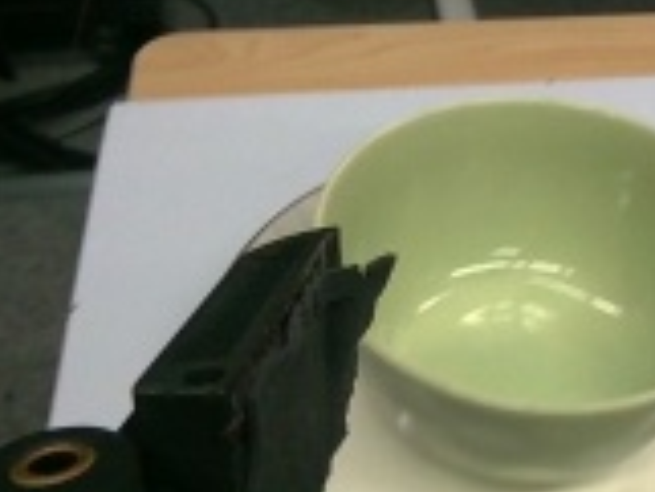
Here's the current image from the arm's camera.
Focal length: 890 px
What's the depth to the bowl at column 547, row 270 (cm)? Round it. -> 29 centimetres
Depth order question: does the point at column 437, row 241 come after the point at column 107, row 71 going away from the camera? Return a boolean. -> false
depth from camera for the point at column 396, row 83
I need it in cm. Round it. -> 45 centimetres
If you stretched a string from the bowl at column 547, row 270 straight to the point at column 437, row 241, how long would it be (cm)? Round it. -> 4 centimetres
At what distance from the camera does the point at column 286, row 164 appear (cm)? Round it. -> 37 centimetres
